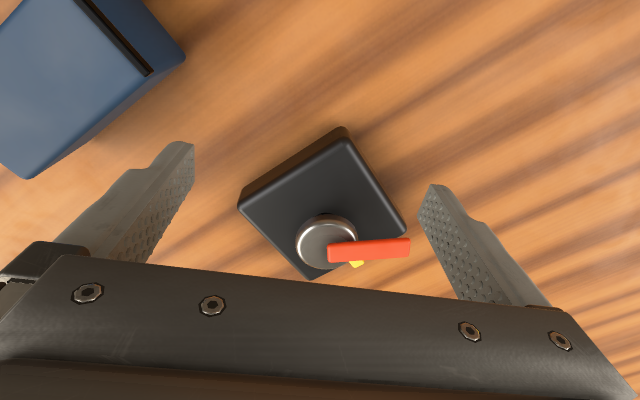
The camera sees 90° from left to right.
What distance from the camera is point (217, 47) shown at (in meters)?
0.195

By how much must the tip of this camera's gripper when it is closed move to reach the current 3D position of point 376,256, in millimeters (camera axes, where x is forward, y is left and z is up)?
(51, -39, -44)

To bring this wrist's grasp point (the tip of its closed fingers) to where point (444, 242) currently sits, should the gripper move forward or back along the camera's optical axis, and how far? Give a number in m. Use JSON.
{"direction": "back", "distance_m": 0.018}

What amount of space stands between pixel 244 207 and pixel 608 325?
0.428 m

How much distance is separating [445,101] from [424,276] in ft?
0.553

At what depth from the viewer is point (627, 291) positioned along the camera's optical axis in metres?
0.332

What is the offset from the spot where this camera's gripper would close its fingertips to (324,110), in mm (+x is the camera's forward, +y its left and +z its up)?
(66, -6, 53)

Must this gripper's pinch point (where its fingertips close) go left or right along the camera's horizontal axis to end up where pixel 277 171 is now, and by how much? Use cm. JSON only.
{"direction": "left", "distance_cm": 2.7}

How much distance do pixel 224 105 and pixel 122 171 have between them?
96 millimetres

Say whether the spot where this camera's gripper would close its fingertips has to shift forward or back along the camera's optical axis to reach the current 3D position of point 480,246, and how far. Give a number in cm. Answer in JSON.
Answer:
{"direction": "back", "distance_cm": 3.7}

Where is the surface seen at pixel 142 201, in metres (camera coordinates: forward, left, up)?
(0.099, 0.055, 0.000)

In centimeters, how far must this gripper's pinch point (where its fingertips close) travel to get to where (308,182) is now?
6.2

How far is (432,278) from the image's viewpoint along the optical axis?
1.018 feet

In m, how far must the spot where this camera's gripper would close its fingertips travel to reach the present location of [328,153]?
0.056

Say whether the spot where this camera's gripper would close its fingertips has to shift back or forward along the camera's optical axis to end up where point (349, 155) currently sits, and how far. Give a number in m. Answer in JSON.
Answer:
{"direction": "forward", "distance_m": 0.052}

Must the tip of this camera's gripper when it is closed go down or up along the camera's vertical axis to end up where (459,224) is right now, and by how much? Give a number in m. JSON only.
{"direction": "down", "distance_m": 0.018}

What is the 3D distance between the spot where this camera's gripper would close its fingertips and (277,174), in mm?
72

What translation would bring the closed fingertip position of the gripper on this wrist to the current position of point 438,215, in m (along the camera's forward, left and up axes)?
(-0.010, -0.056, -0.015)

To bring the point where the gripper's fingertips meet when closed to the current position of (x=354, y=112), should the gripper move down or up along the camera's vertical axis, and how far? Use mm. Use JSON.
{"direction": "up", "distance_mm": 52}

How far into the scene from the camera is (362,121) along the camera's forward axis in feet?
0.734
